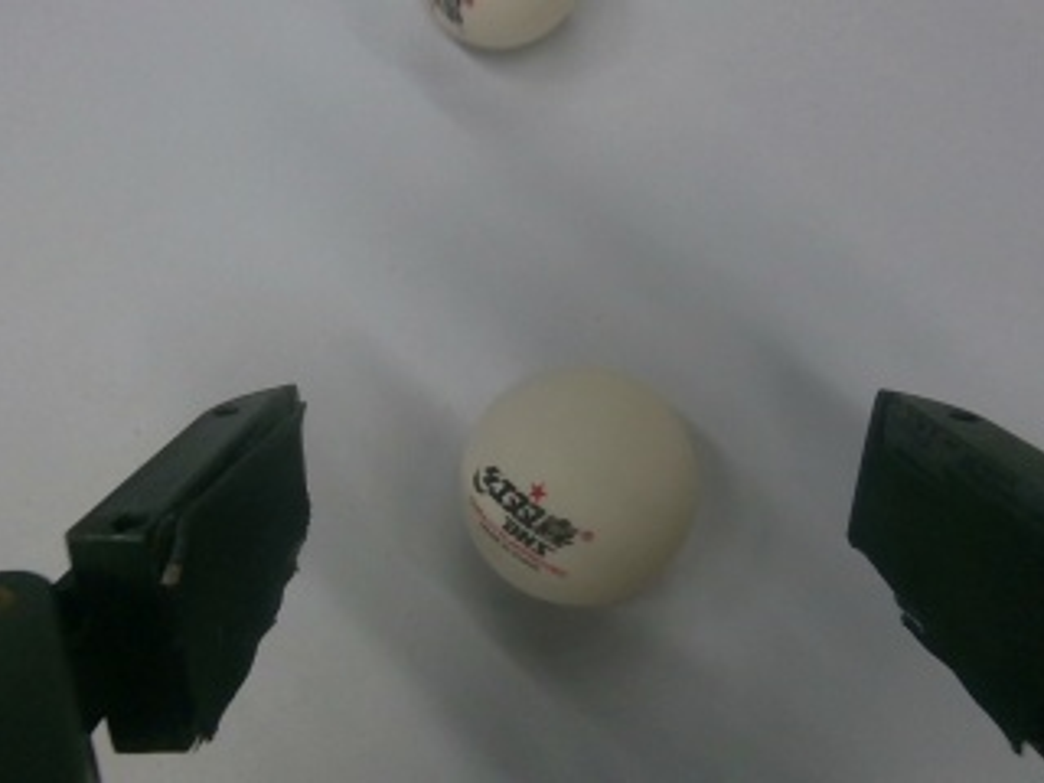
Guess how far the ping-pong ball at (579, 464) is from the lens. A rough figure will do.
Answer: 4 inches
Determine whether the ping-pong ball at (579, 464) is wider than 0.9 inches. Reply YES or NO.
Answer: YES
